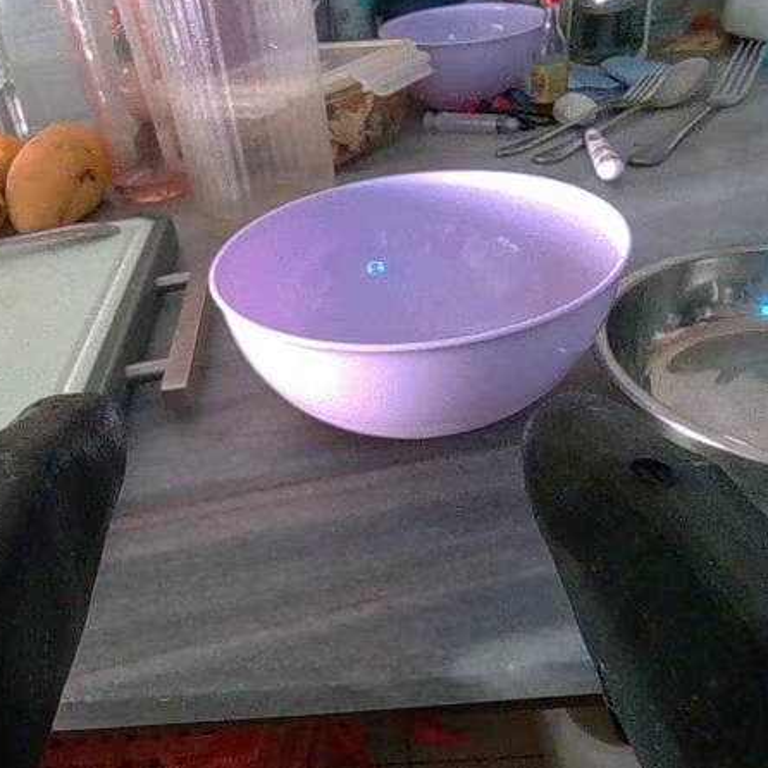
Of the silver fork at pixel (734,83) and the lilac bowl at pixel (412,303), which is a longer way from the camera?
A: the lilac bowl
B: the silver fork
B
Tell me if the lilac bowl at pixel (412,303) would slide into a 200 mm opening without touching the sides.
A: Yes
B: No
A
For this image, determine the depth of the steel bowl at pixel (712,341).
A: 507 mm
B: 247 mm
B
